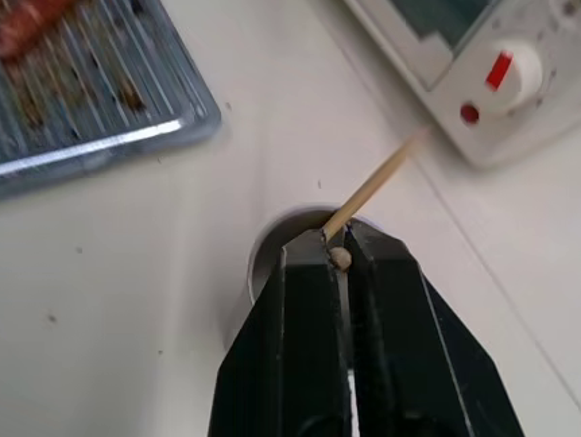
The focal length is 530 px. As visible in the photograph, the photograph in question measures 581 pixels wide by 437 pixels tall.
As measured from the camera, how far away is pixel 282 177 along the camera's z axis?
0.311m

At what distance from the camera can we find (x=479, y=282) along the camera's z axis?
0.316 meters

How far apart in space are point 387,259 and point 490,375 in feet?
0.072

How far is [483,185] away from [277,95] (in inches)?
5.93

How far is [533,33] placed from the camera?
0.254 meters

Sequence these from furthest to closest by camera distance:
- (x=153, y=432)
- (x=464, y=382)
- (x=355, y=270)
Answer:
(x=153, y=432) → (x=355, y=270) → (x=464, y=382)

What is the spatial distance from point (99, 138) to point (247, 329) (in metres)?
0.240

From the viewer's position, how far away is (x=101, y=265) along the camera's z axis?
10.17 inches

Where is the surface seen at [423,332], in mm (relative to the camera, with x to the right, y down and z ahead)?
(17, 14, 67)

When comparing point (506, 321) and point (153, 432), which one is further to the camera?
point (506, 321)

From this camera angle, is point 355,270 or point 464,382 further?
point 355,270

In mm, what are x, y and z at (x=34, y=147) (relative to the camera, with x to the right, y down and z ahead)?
(-128, -36, 268)

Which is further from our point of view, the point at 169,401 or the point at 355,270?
the point at 169,401

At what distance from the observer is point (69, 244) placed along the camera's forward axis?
0.258 meters

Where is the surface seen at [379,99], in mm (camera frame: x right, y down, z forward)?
(62, -83, 363)

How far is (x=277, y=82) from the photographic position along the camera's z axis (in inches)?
13.54

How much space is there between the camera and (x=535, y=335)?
0.308 metres

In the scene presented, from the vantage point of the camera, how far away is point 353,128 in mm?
345

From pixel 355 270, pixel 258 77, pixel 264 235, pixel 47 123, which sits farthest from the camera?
pixel 258 77

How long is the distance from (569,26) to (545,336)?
6.94 inches

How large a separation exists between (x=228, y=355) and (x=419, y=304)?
2.6 centimetres

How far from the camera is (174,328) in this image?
0.255 metres

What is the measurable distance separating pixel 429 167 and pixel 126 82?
19.6 cm
